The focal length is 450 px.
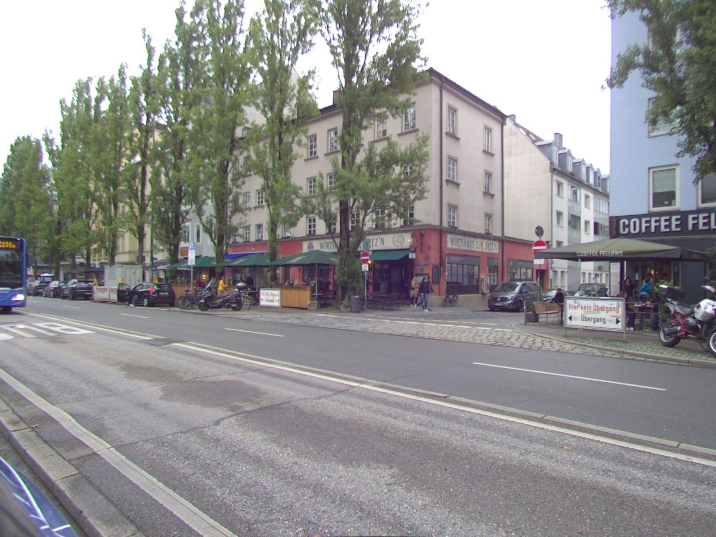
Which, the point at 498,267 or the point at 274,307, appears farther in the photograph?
the point at 498,267

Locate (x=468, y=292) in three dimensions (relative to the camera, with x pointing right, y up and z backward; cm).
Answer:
(744, -159, -2964)

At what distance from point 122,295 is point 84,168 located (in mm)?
31756

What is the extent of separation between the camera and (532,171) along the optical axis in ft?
133

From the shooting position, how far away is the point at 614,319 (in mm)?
10598

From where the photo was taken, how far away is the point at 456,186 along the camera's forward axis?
93.3 feet

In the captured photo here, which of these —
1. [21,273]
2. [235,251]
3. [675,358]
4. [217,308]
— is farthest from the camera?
[235,251]

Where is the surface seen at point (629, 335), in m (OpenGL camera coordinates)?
(7.42, -1.77, -11.85)

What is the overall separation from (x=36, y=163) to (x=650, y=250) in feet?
262

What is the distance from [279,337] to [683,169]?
17.3 m

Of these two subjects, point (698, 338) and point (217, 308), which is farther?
point (217, 308)

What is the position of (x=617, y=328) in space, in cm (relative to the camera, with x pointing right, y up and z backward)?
(631, -141, -1054)

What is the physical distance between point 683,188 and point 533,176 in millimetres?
23848

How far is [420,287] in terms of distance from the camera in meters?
23.5

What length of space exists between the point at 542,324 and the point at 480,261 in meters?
15.1

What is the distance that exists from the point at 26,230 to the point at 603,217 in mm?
78716

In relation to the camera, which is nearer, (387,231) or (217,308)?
(217,308)

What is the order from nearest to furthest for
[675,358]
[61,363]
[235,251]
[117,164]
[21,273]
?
[61,363] < [675,358] < [21,273] < [235,251] < [117,164]

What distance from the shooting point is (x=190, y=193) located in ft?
102

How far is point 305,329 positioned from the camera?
1491 centimetres

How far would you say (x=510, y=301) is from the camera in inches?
1013

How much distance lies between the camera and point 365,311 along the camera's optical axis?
70.2 ft

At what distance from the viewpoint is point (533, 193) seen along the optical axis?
40.6 m
